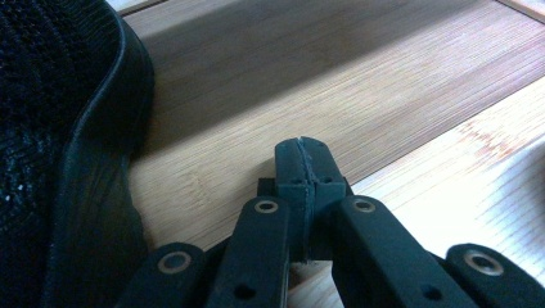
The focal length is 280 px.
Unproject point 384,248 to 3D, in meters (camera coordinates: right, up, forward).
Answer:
(0.023, -0.019, 0.057)

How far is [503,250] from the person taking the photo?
0.316ft

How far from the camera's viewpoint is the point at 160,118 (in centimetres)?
14.3

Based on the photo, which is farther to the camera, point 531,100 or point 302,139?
point 531,100

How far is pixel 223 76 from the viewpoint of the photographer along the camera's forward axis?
15.6 centimetres

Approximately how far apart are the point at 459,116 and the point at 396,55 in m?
0.05

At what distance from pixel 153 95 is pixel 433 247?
0.15 metres

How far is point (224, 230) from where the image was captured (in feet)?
0.36

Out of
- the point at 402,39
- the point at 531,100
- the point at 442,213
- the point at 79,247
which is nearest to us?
the point at 79,247

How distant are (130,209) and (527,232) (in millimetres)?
149

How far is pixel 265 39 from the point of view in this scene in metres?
0.17

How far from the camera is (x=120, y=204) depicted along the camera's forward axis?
108mm

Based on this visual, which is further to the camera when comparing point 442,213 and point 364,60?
point 364,60

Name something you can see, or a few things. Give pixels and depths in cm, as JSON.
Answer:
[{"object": "dark shoe", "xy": [66, 159], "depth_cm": 9.1}]

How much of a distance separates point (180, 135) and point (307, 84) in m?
0.07

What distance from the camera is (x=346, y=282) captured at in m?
0.07

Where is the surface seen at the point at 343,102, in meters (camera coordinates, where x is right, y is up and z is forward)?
(0.035, 0.026, 0.137)

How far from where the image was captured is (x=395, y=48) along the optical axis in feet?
0.50
